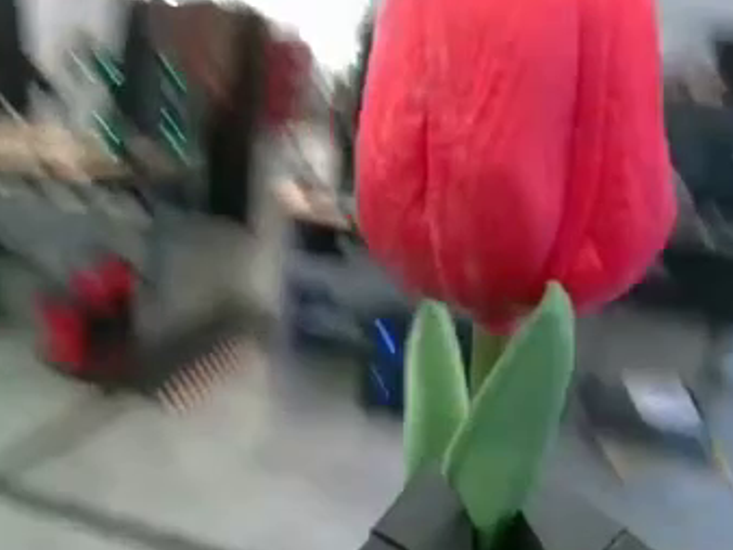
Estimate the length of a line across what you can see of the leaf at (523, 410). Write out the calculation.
Real span ≈ 1.1 cm
Edge pixels: (482, 389), (555, 427)
Apparent span = √((555 − 482)² + (427 − 389)²) = 82 px
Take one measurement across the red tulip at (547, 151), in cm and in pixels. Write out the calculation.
Real span ≈ 4.6 cm
Edge pixels: (358, 151), (666, 151)
Apparent span = 666 − 358 = 308 px
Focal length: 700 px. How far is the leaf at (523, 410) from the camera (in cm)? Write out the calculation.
Depth = focal length × real span / apparent span = 700 × 1.1 / 82 = 9.4 cm
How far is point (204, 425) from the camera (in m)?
2.73
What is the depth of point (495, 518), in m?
0.08
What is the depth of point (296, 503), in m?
2.33
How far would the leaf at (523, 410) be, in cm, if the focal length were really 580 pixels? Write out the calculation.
Depth = focal length × real span / apparent span = 580 × 1.1 / 82 = 7.8 cm
